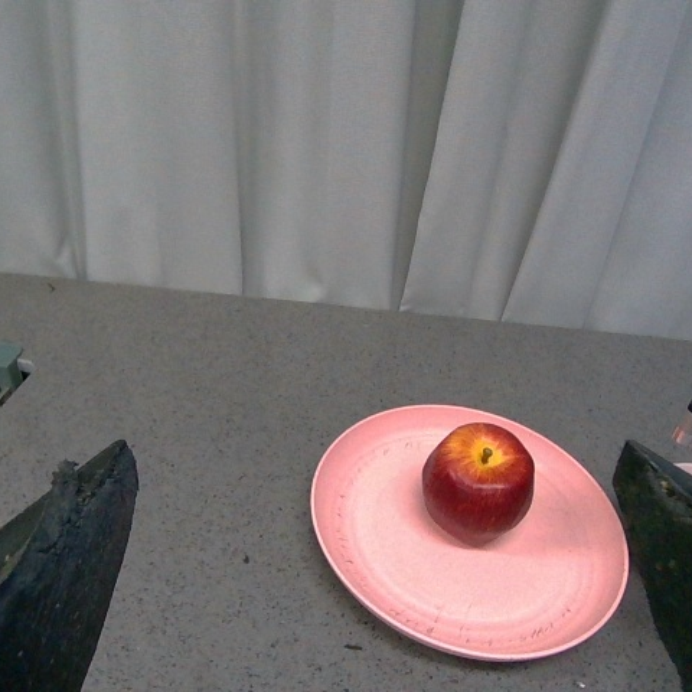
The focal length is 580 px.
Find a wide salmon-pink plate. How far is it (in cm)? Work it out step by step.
Position in the image: (524, 597)
Edges: (322, 459), (616, 606)
Size in pixels = √((616 - 322)² + (606 - 459)²) = 329 px
Actual size ≈ 22.2 cm
Depth = focal length × actual size / size in pixels = 580 × 22.2 / 329 = 39.1 cm
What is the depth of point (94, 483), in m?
0.084
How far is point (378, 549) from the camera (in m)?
0.415
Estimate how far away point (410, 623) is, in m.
0.366
